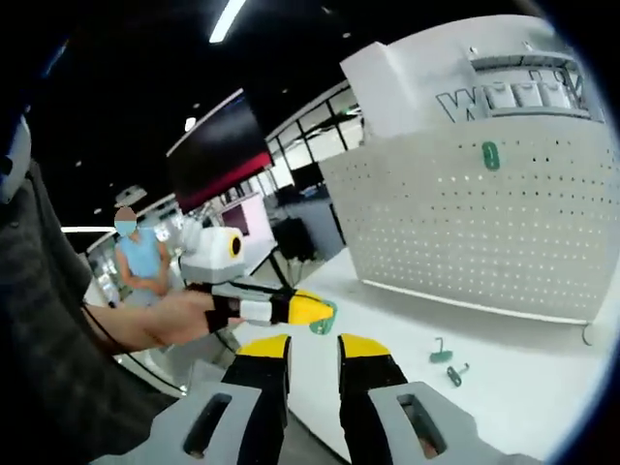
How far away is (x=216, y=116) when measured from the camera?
2.105ft

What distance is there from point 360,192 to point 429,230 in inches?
6.94

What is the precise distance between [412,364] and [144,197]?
611.6cm

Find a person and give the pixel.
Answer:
(140, 262)

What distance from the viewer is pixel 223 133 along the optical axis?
2.189ft

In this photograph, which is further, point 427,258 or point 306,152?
point 306,152

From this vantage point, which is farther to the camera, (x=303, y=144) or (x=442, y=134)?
(x=303, y=144)

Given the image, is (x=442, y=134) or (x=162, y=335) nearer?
(x=162, y=335)

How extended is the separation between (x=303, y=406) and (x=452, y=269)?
399mm

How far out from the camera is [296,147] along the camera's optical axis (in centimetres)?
475.2

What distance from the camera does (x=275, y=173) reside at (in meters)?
5.493

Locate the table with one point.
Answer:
[523,397]

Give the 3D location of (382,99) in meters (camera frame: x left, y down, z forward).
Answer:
(-0.898, -1.846, 2.122)

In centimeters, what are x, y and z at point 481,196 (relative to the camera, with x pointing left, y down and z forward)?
(-27.3, -7.1, 24.5)

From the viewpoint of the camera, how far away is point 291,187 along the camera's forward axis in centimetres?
309.8

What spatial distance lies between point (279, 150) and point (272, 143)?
320 mm

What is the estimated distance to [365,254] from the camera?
54.1cm

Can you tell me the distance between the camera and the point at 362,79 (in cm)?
211.9

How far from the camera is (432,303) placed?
40.9cm

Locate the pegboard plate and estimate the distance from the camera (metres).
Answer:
[483, 223], 0.261 metres
